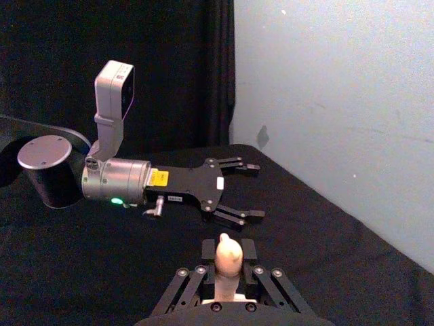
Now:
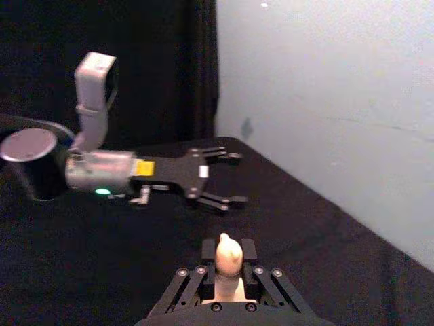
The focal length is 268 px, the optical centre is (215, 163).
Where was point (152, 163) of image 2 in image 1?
[167, 173]
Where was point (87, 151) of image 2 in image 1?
[102, 160]
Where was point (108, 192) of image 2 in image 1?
[123, 202]
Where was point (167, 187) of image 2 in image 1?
[181, 199]
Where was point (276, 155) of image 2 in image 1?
[293, 164]
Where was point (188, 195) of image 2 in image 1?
[204, 207]
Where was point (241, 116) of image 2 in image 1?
[257, 123]
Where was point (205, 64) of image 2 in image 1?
[221, 70]
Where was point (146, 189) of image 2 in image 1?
[160, 200]
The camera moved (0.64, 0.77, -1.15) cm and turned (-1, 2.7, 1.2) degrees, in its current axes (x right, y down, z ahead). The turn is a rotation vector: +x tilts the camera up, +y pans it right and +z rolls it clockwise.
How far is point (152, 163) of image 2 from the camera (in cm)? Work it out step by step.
In image 1: (167, 173)
Lens distortion: small
With the camera's turn undone = (167, 173) rotated by (1, -2.7, -1.2) degrees = (154, 170)
Shift in y = 170 - 163 = 7 px, too small to triangulate
Depth ≈ 35.1 cm
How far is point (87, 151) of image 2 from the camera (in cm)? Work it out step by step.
In image 1: (102, 160)
Lens distortion: small
With the camera's turn undone = (102, 160) rotated by (1, -2.7, -1.2) degrees = (87, 158)
Shift in y = 158 - 151 = 7 px, too small to triangulate
Depth ≈ 31.2 cm
